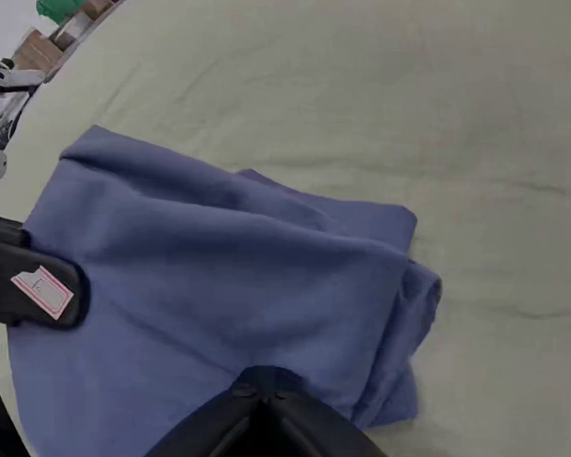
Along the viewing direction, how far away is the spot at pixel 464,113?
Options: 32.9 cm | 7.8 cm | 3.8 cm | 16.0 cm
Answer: 16.0 cm
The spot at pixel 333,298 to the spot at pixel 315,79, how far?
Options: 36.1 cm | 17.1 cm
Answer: 17.1 cm
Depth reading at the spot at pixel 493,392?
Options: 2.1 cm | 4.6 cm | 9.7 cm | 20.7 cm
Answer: 9.7 cm
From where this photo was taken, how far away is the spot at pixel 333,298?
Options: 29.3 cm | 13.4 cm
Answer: 13.4 cm
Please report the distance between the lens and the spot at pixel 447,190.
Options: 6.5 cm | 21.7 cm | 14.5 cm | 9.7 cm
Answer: 14.5 cm
